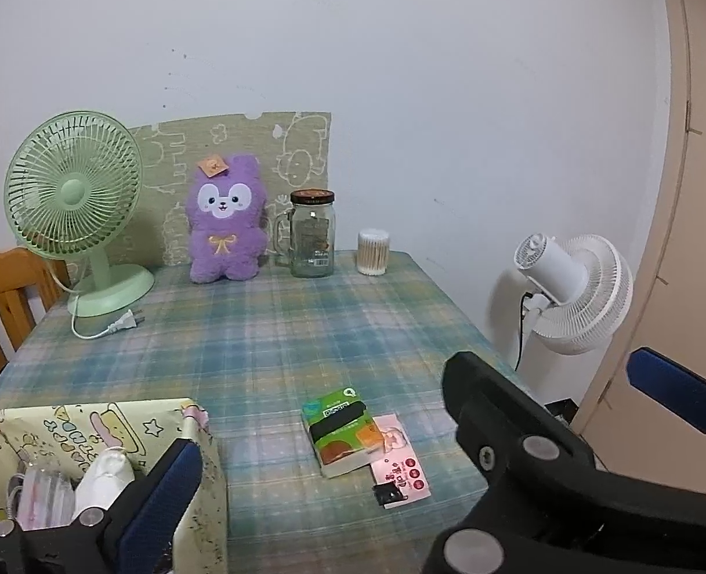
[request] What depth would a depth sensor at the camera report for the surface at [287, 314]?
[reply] Approximately 49.0 cm
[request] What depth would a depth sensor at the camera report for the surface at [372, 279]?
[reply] Approximately 60.9 cm
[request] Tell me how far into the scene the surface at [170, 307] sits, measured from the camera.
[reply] Approximately 49.3 cm
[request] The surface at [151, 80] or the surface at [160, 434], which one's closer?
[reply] The surface at [160, 434]
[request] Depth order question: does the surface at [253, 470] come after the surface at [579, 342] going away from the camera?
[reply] No
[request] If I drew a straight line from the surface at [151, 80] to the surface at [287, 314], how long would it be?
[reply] Approximately 49.3 cm
